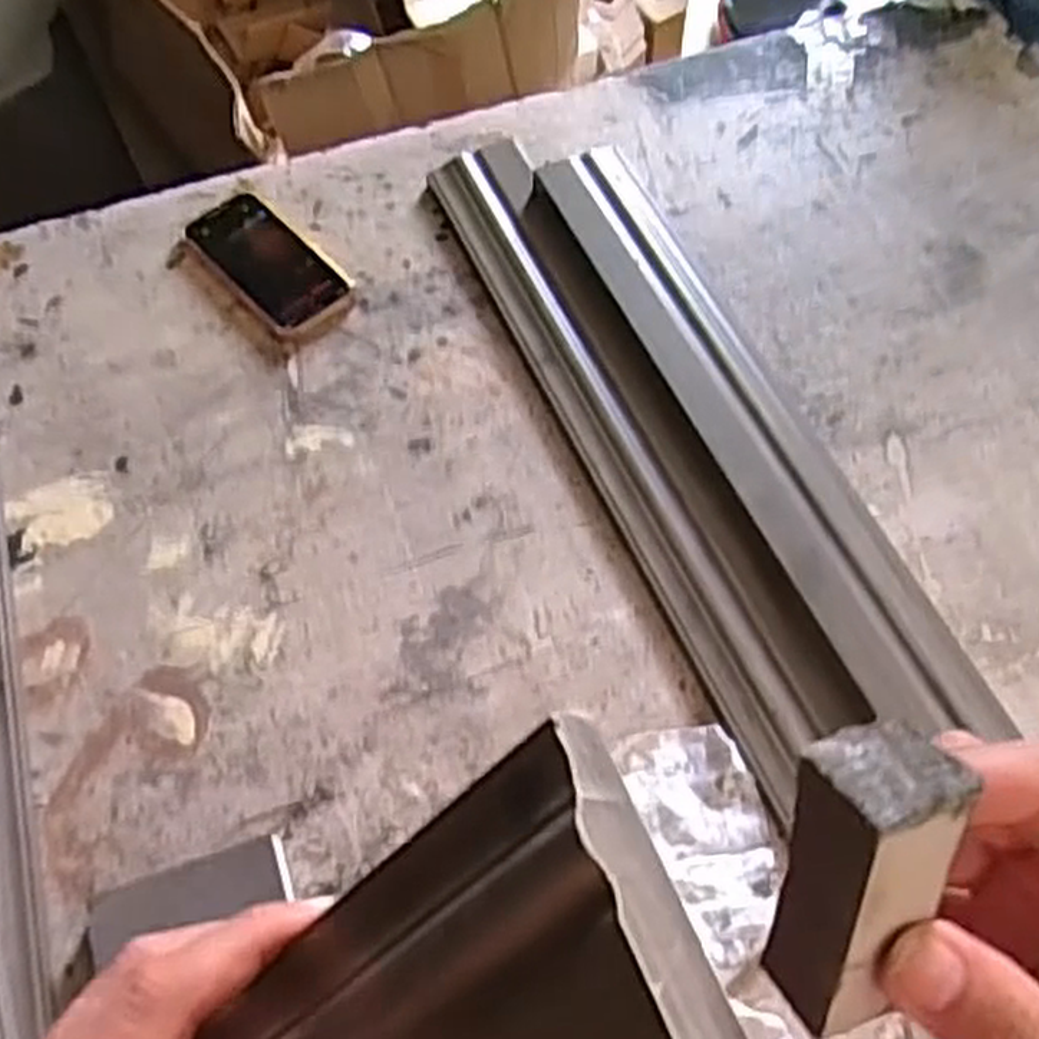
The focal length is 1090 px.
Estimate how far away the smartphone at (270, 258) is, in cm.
80.2
